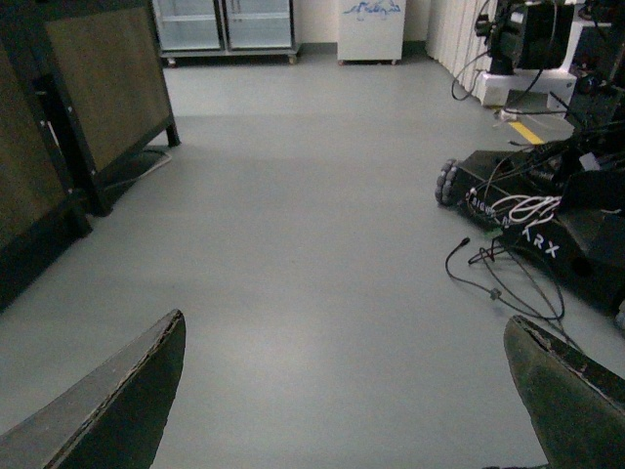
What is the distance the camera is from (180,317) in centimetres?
9.7

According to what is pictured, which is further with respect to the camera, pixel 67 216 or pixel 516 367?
pixel 67 216

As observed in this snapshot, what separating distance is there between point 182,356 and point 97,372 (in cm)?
2.7

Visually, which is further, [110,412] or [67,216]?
[67,216]

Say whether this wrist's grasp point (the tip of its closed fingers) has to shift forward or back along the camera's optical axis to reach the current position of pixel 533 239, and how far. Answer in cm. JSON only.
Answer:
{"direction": "forward", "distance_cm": 76.9}

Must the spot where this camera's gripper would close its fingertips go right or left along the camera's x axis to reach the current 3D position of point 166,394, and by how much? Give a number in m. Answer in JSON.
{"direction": "left", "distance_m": 0.041}

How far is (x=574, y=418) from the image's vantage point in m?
0.08

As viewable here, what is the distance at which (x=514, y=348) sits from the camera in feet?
0.32

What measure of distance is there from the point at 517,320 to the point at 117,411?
0.296ft

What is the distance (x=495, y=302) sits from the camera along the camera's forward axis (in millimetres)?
829

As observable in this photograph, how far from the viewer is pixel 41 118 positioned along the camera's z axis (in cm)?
102.2

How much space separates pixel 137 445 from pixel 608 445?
0.292ft

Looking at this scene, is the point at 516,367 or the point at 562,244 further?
the point at 562,244

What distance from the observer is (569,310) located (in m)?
0.80

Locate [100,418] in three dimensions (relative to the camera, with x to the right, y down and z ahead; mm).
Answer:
(-36, 31, 65)

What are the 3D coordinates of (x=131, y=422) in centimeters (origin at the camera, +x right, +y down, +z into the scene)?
(-3.5, 3.6, 7.5)

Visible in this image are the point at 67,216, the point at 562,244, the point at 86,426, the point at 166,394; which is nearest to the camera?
the point at 86,426

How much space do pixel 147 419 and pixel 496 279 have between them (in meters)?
0.94

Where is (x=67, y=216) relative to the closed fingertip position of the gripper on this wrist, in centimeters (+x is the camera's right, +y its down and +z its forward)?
(-71.7, -8.8, 101.5)

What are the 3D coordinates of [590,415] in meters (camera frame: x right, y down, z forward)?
(0.052, 0.033, 0.073)

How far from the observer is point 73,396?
0.07 meters

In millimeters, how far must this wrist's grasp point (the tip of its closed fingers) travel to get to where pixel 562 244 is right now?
880

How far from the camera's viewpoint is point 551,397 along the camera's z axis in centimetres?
8.3

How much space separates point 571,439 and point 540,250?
903mm

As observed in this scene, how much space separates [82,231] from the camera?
3.675 feet

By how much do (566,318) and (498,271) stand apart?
0.18m

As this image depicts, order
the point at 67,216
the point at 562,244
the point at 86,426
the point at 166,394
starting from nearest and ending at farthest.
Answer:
the point at 86,426 < the point at 166,394 < the point at 562,244 < the point at 67,216
